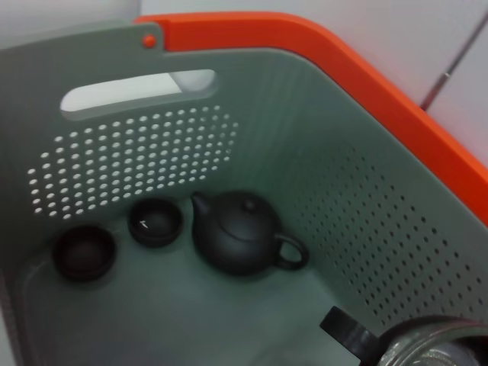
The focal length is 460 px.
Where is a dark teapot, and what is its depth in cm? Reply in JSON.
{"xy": [239, 238], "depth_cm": 37.9}
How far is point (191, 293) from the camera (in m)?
0.390
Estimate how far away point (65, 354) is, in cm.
33.6
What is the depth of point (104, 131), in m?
0.332
